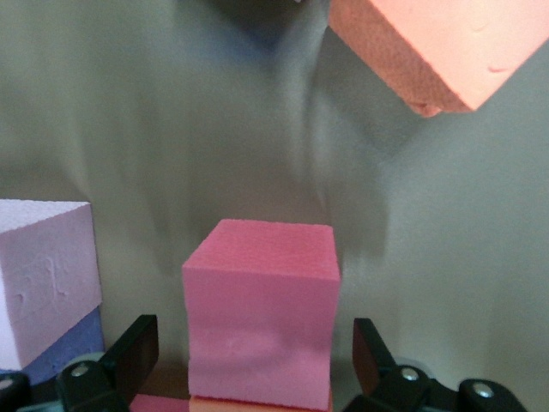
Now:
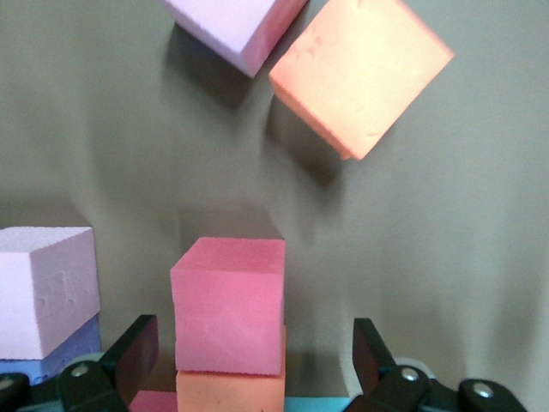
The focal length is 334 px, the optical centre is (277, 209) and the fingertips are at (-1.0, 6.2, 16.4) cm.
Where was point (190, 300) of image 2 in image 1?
[209, 308]
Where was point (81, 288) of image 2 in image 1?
[76, 278]
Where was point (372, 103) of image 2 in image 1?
[504, 16]
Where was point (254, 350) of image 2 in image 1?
[293, 375]
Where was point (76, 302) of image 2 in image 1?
[69, 295]
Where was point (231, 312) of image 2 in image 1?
[263, 324]
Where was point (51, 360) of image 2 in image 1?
[35, 369]
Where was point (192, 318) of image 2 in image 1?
[211, 330]
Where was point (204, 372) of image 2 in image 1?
[226, 400]
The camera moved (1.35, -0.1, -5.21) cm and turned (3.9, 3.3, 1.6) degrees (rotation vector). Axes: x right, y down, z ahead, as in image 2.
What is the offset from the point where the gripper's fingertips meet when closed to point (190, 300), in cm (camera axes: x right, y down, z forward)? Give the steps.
In image 1: (209, 308)
Lens distortion: small
Without the rotation = (209, 308) rotated by (-3.9, -3.3, -1.6) degrees = (190, 337)
Parallax in y = 337 - 300 = 37 px
Pixels from centre = 337 - 209 = 128 px
Depth = (focal length · move down - pixels from centre · move ahead) / parallax = (334 · (-0.1) - 128 · (-5.21)) / 37 = (-33.4 - (-666.88)) / 37 = 633.48 / 37 = 17.1 cm
Right of the camera = (x - centre x) · depth / focal length = (190 - 277) · 17.1 / 334 = -4.5 cm
Down from the camera = (y - centre y) · depth / focal length = (300 - 209) · 17.1 / 334 = 4.7 cm
Offset = (right, down, depth) - fingertips = (-4.5, 4.7, 17.1) - (-1.0, 6.2, 16.4) = (-3.5, -1.5, 0.7) cm
Between the fingers? maybe
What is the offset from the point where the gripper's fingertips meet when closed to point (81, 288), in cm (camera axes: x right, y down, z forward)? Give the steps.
In image 1: (76, 278)
Lens distortion: small
Without the rotation = (76, 278) rotated by (-3.9, -3.3, -1.6) degrees = (47, 311)
Parallax in x = 47 - 81 = -34 px
Pixels from centre = 47 - 277 = -230 px
Depth = (focal length · move right - pixels from centre · move ahead) / parallax = (334 · 1.35 - (-230) · (-5.21)) / (-34) = (450.9 - 1198.3) / (-34) = -747.4 / (-34) = 22.0 cm
Right of the camera = (x - centre x) · depth / focal length = (81 - 277) · 22.0 / 334 = -12.9 cm
Down from the camera = (y - centre y) · depth / focal length = (288 - 209) · 22.0 / 334 = 5.2 cm
Offset = (right, down, depth) - fingertips = (-12.9, 5.2, 22.0) - (-1.0, 6.2, 16.4) = (-11.9, -1.0, 5.6) cm
Between the fingers? no
